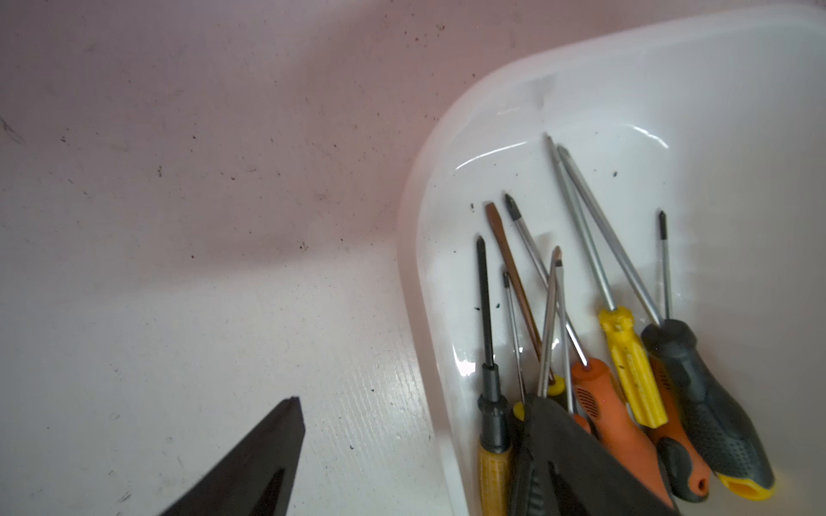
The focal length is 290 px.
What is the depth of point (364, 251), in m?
0.146
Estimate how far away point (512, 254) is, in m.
0.151
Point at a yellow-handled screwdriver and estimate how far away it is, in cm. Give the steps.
Position in the image: (629, 355)
Endpoints: (558, 151), (654, 428)
Size in pixels = √((654 − 558)² + (428 − 151)²) = 293 px
Actual size ≈ 14.6 cm
Depth = focal length × actual size / size in pixels = 290 × 14.6 / 293 = 14.5 cm
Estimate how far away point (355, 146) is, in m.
0.137
